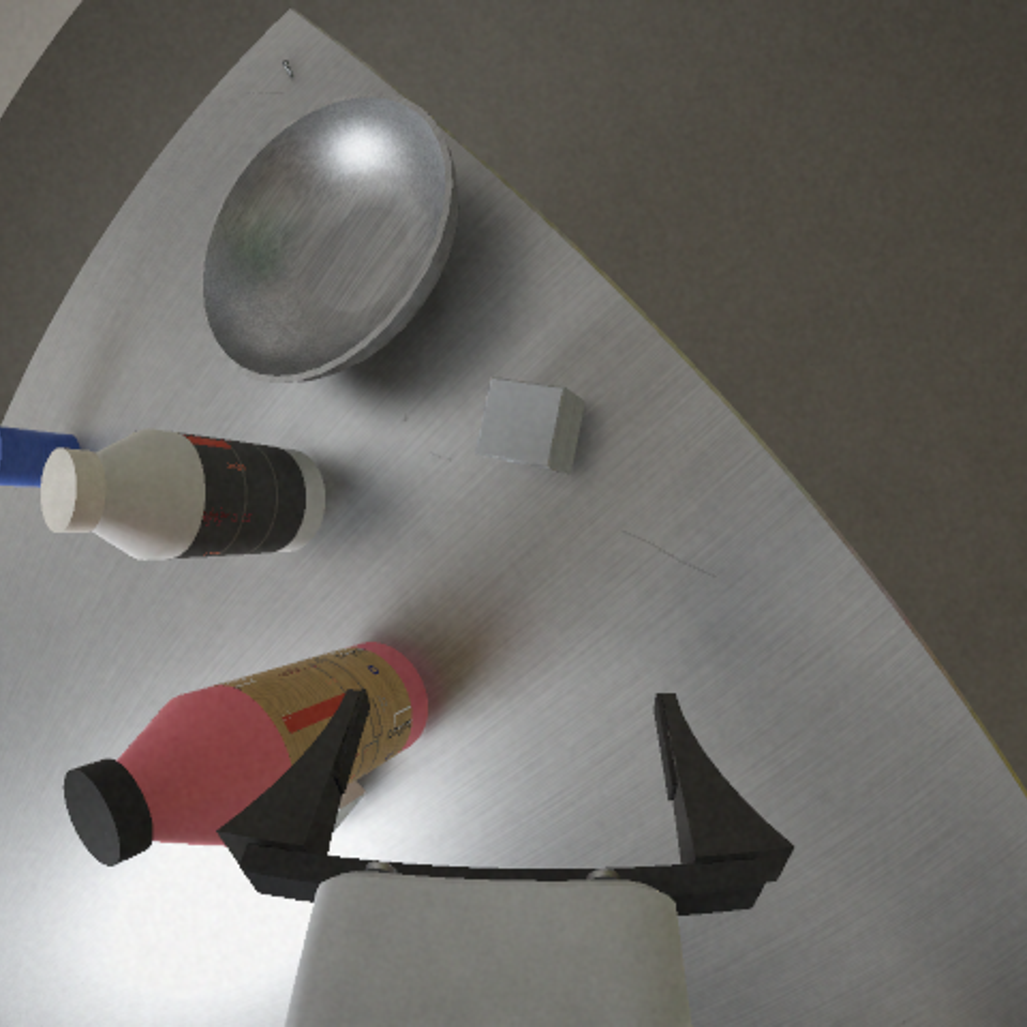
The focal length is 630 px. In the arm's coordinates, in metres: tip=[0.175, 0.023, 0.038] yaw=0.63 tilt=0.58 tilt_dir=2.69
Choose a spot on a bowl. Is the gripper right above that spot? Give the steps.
Bowl: pixel (328, 238)
Going straight down, the gripper lands at: (621, 618)
Offset right in the image ≈ -0.151 m
Offset up in the image ≈ 0.185 m
Image right, in the arm's axes = (cos(yaw), sin(yaw)) = (cos(0.63), sin(0.63)) = (0.808, 0.589)
Image up, in the arm's axes = (-sin(yaw), cos(yaw)) = (-0.589, 0.808)
Move = offset right × image right + offset up × image up = -0.151 × (0.808, 0.589) + 0.185 × (-0.589, 0.808) = (-0.231, 0.061) m
Goal = tip + move = (0.175, 0.023) + (-0.231, 0.061) = (-0.056, 0.084) m
Length of the move = √((-0.231)² + 0.061²) = 0.239 m
Lined up (within 0.02 m)? 0.239 ≥ 0.02, so no
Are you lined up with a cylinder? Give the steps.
Cylinder: pixel (20, 454)
Going straight down, the gripper lands at: (621, 618)
Offset right in the image ≈ -0.386 m
Offset up in the image ≈ 0.081 m
Image right, in the arm's axes = (cos(yaw), sin(yaw)) = (cos(0.63), sin(0.63)) = (0.808, 0.589)
Image up, in the arm's axes = (-sin(yaw), cos(yaw)) = (-0.589, 0.808)
Move = offset right × image right + offset up × image up = -0.386 × (0.808, 0.589) + 0.081 × (-0.589, 0.808) = (-0.360, -0.162) m
Goal = tip + move = (0.175, 0.023) + (-0.360, -0.162) = (-0.185, -0.139) m
Length of the move = √((-0.360)² + (-0.162)²) = 0.395 m
Lined up (within 0.02 m)? 0.395 ≥ 0.02, so no
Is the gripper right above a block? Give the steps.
Block: pixel (531, 424)
Going straight down, the gripper lands at: (621, 618)
Offset right in the image ≈ -0.028 m
Offset up in the image ≈ 0.074 m
Image right, in the arm's axes = (cos(yaw), sin(yaw)) = (cos(0.63), sin(0.63)) = (0.808, 0.589)
Image up, in the arm's axes = (-sin(yaw), cos(yaw)) = (-0.589, 0.808)
Move = offset right × image right + offset up × image up = -0.028 × (0.808, 0.589) + 0.074 × (-0.589, 0.808) = (-0.066, 0.043) m
Goal = tip + move = (0.175, 0.023) + (-0.066, 0.043) = (0.109, 0.066) m
Length of the move = √((-0.066)² + 0.043²) = 0.079 m
Lined up (within 0.02 m)? 0.079 ≥ 0.02, so no
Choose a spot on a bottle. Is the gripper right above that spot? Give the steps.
Bottle: pixel (238, 749)
Going straight down, the gripper lands at: (621, 618)
Offset right in the image ≈ -0.095 m
Offset up in the image ≈ -0.031 m
Image right, in the arm's axes = (cos(yaw), sin(yaw)) = (cos(0.63), sin(0.63)) = (0.808, 0.589)
Image up, in the arm's axes = (-sin(yaw), cos(yaw)) = (-0.589, 0.808)
Move = offset right × image right + offset up × image up = -0.095 × (0.808, 0.589) + (-0.031) × (-0.589, 0.808) = (-0.059, -0.081) m
Goal = tip + move = (0.175, 0.023) + (-0.059, -0.081) = (0.116, -0.058) m
Length of the move = √((-0.059)² + (-0.081)²) = 0.100 m
Lined up (within 0.02 m)? 0.100 ≥ 0.02, so no
